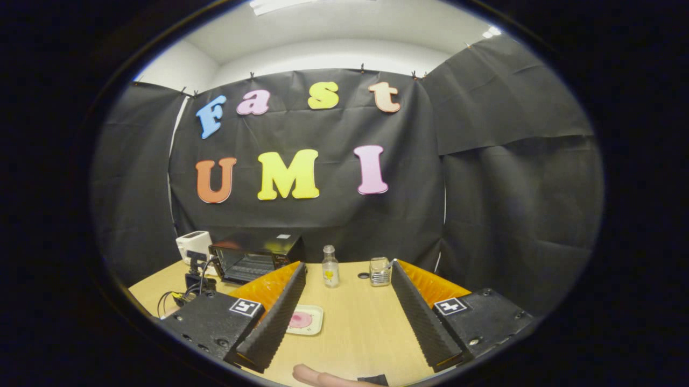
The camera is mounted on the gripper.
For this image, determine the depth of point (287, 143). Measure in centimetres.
90.3 centimetres
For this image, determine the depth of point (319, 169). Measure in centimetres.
91.9 centimetres
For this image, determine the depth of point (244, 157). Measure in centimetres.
87.7 centimetres
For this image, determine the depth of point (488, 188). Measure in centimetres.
59.4 centimetres
